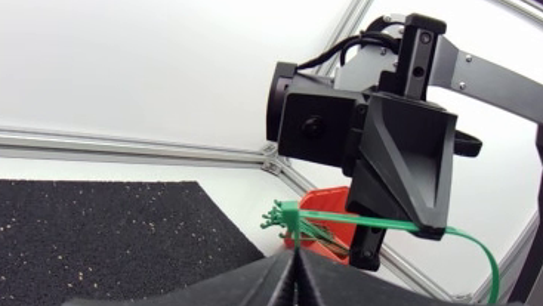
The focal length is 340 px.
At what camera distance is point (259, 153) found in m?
0.980

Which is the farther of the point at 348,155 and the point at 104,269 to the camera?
the point at 104,269

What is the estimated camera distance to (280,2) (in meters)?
0.728

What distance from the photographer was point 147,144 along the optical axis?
26.38 inches

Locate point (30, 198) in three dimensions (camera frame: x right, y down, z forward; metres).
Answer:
(-0.340, 0.060, 0.380)

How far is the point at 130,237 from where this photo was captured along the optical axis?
43.7cm

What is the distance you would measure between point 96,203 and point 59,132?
0.587 feet

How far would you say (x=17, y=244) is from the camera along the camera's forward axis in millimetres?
304

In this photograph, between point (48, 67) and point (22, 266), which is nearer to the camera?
point (22, 266)

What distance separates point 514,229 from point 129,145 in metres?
0.872

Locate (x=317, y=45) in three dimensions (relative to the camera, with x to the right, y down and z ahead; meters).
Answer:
(0.125, -0.304, 0.903)

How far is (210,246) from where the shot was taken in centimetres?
51.6

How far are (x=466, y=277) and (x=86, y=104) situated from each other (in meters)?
0.921

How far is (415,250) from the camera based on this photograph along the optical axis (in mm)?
772

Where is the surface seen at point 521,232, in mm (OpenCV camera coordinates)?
(576, 182, 604)

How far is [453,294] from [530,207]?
0.951 ft

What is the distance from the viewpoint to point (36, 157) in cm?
47.9

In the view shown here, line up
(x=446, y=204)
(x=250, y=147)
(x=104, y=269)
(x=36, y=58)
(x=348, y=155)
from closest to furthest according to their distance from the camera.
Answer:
(x=446, y=204)
(x=348, y=155)
(x=104, y=269)
(x=36, y=58)
(x=250, y=147)

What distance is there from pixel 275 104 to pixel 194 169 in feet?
1.764

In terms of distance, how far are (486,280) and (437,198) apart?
753mm

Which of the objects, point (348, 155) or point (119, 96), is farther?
point (119, 96)

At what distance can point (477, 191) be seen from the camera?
0.689 m

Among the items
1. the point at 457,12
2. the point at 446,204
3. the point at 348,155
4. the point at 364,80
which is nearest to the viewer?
the point at 446,204
